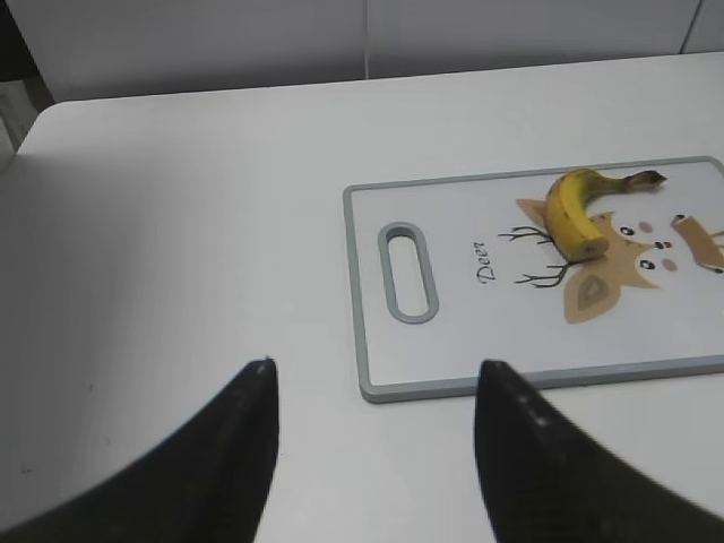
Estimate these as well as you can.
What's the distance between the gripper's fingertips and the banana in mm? 363
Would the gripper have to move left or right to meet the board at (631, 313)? right
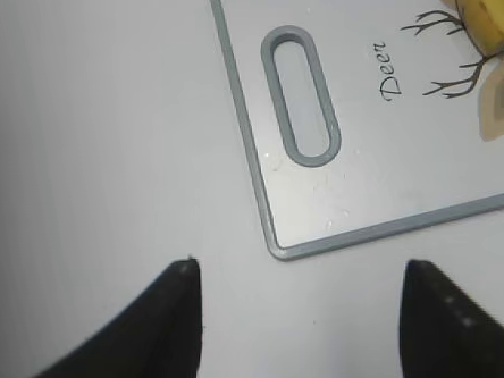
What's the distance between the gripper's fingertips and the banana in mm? 307
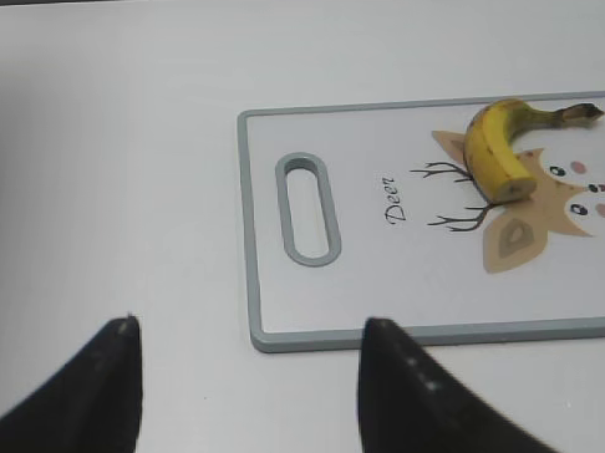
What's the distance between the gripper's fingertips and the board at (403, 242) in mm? 331
